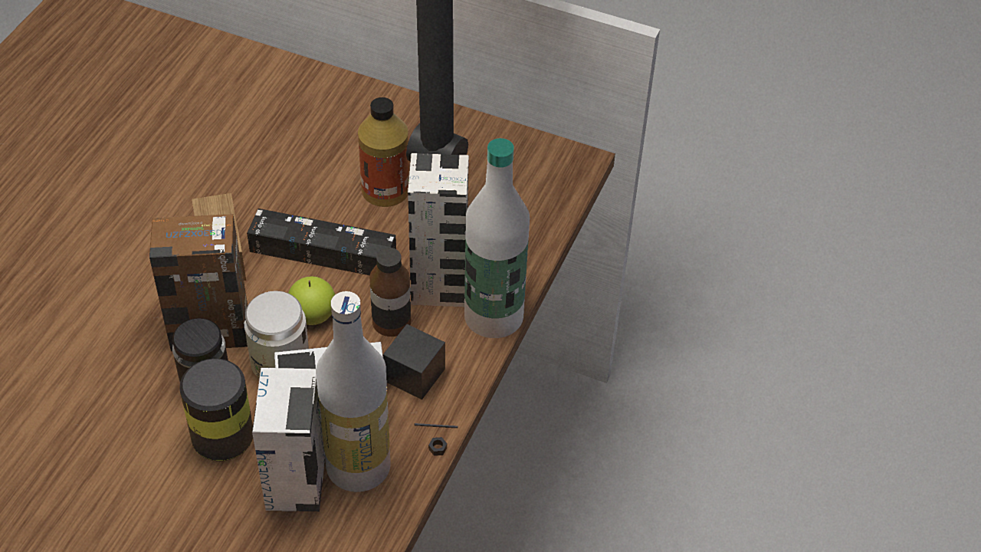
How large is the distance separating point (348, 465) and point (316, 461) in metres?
0.04

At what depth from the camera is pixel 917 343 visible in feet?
9.00

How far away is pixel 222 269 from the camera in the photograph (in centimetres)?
174.4

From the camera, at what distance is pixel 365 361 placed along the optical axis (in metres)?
1.57

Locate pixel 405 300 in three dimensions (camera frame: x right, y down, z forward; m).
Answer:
(-0.105, 0.031, 1.838)

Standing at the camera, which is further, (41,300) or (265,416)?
(41,300)

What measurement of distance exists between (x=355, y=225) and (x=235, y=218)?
0.17 metres

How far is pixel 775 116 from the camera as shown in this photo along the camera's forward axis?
123.21 inches

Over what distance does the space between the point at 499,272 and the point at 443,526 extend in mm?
810

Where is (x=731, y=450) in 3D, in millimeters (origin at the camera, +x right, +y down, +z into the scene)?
(419, 303, 2579)

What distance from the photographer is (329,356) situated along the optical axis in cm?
157.7

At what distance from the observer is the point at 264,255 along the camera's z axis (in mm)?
1959

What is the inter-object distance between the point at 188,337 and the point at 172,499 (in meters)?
0.19

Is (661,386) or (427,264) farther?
(661,386)

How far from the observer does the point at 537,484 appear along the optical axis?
99.37 inches

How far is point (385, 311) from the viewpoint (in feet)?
6.03

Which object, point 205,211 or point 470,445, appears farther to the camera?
point 470,445
